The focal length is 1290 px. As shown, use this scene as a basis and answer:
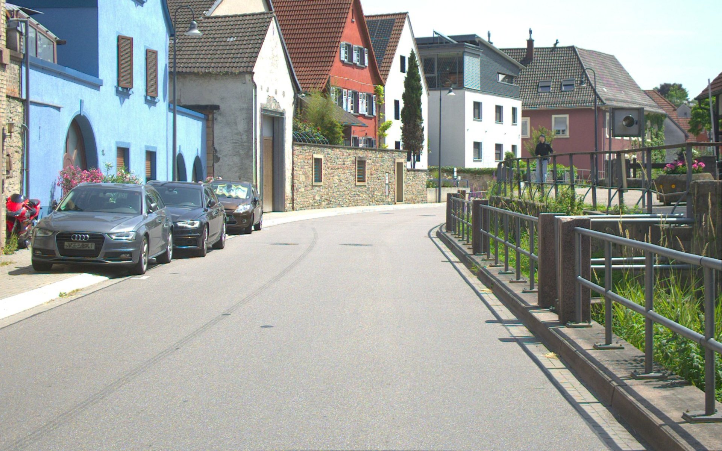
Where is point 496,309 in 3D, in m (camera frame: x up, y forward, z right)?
(-1.14, 16.74, 1.80)

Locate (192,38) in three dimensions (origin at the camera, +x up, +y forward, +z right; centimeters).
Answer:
(736, 5225, -674)

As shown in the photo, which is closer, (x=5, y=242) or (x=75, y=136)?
(x=5, y=242)

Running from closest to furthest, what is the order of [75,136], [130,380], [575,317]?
[130,380], [575,317], [75,136]

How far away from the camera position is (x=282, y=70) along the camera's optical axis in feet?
173

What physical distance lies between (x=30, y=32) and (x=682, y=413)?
69.9 ft

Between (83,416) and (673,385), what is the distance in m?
4.31

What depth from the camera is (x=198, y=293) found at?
1792 cm

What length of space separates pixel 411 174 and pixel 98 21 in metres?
36.9

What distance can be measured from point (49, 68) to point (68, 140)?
2004 millimetres

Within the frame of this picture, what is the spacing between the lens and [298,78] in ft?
180

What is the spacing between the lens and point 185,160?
141 ft

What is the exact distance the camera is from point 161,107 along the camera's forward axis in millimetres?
40069

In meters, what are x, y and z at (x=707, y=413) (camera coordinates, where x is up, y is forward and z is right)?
(-1.27, 8.57, 2.32)

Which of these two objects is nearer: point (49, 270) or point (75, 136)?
point (49, 270)

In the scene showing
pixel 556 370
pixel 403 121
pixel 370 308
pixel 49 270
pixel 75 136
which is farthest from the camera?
pixel 403 121

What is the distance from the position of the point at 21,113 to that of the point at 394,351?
16.0m

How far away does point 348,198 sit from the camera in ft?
201

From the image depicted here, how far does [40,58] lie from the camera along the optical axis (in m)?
27.3

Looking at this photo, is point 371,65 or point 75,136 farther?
point 371,65

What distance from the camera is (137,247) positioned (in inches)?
798

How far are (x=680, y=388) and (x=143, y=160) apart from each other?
1163 inches

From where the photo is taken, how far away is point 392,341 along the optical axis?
1326 cm
